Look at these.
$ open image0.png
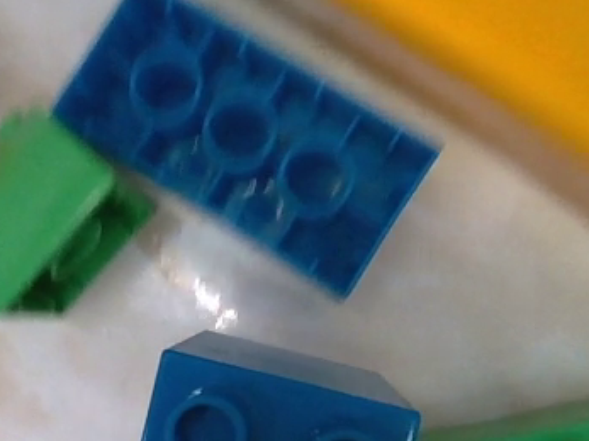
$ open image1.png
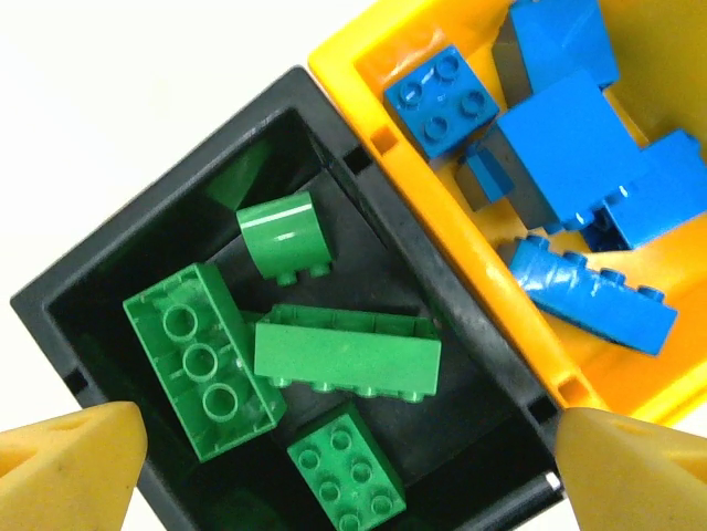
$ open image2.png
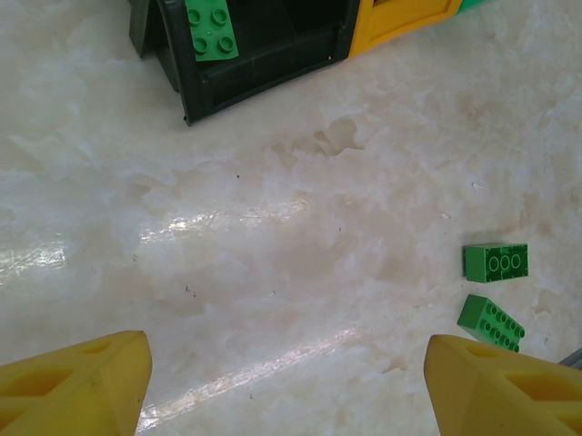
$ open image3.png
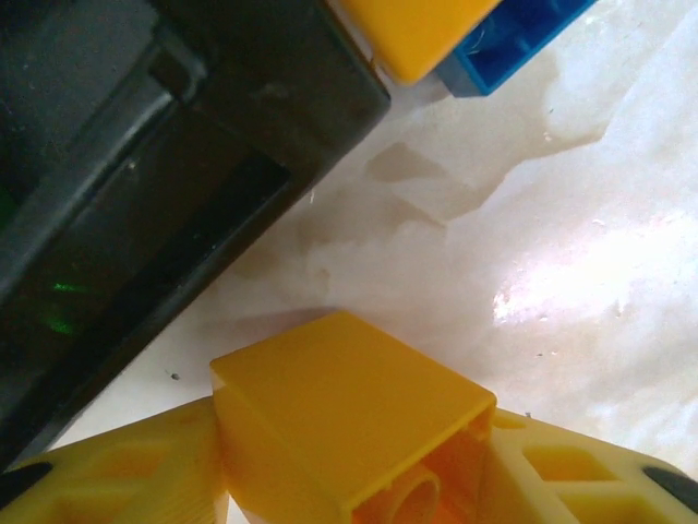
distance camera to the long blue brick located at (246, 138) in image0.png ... 124 millimeters.
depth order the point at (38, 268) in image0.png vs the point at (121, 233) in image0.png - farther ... The point at (121, 233) in image0.png.
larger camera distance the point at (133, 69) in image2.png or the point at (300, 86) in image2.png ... The point at (300, 86) in image2.png.
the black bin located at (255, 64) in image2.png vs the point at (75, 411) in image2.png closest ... The point at (75, 411) in image2.png.
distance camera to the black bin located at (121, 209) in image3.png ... 47 millimeters.
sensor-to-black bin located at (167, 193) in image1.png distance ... 133 millimeters.
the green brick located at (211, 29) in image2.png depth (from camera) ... 210 millimeters.
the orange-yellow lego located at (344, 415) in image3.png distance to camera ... 66 millimeters.
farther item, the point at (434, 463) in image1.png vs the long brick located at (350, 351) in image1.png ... The point at (434, 463) in image1.png.
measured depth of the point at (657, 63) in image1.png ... 162 millimeters.
